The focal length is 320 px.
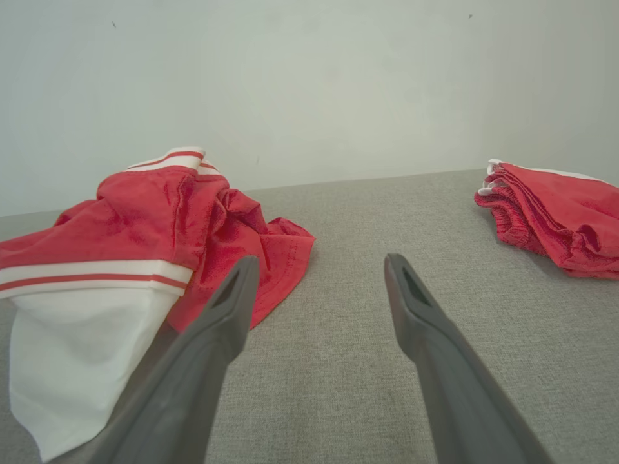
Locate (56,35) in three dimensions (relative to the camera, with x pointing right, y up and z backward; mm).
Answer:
(-421, 328, -552)

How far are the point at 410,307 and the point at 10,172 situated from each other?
2.868 feet

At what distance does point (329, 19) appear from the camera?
20.47 inches

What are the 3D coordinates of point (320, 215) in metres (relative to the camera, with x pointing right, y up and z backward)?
(0.013, 0.019, -0.359)

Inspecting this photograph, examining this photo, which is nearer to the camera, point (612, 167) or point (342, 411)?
point (342, 411)

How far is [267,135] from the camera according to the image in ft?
1.987

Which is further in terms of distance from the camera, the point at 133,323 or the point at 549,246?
the point at 549,246

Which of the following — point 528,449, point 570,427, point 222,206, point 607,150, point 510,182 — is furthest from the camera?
point 607,150

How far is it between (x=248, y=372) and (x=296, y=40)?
52.8 cm

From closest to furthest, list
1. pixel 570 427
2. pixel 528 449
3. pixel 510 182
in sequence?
pixel 528 449, pixel 570 427, pixel 510 182

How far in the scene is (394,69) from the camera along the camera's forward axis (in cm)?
54.3

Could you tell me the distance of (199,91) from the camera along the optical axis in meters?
0.579

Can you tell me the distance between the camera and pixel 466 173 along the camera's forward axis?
0.440 metres

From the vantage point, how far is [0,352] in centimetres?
23.1

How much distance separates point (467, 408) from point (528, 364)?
0.163m

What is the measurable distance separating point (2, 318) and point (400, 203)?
0.392m

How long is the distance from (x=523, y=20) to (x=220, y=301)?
2.171 ft

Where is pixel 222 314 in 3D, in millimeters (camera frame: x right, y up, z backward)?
(-23, -22, -85)

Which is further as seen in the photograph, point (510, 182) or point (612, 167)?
point (612, 167)

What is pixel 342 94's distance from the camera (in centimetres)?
56.6

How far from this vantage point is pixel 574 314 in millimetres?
197

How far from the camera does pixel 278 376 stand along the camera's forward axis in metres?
0.189

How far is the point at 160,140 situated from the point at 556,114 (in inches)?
29.08
